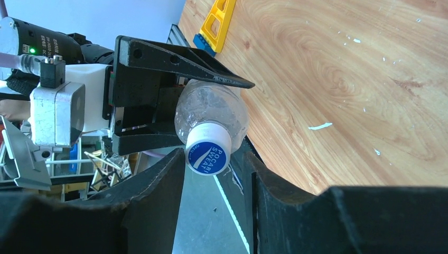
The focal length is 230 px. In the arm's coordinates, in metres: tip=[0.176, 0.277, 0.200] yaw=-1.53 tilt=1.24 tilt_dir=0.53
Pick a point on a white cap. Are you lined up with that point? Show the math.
White cap: at (209, 140)
Going straight down, the gripper lands at: (212, 153)
Gap right in the picture: about 0.006 m
Gap up in the picture: about 0.008 m
Picture right, in the arm's axes = (cos(yaw), sin(yaw)) = (cos(-1.53), sin(-1.53)) = (0.041, -0.999)
Picture up, in the arm's axes = (-sin(yaw), cos(yaw)) = (0.999, 0.041)
Move = gap right * picture right + gap up * picture up = 0.006 * (0.041, -0.999) + 0.008 * (0.999, 0.041) = (0.008, -0.006) m
Target = tip + move = (0.176, 0.277) + (0.008, -0.006) = (0.184, 0.271) m
Distance to move = sqrt(0.008^2 + (-0.006)^2) = 0.010 m
Lined up (within 0.02 m)? 0.010 < 0.02, so yes
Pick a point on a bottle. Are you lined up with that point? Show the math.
Bottle: at (212, 116)
Going straight down, the gripper lands at: (212, 153)
Gap right in the picture: about -0.023 m
Gap up in the picture: about 0.028 m
Picture right, in the arm's axes = (cos(yaw), sin(yaw)) = (cos(-1.53), sin(-1.53)) = (0.041, -0.999)
Picture up, in the arm's axes = (-sin(yaw), cos(yaw)) = (0.999, 0.041)
Move = gap right * picture right + gap up * picture up = -0.023 * (0.041, -0.999) + 0.028 * (0.999, 0.041) = (0.027, 0.024) m
Target = tip + move = (0.176, 0.277) + (0.027, 0.024) = (0.203, 0.301) m
Distance to move = sqrt(0.027^2 + 0.024^2) = 0.036 m
Lined up (within 0.02 m)? 0.036 >= 0.02, so no
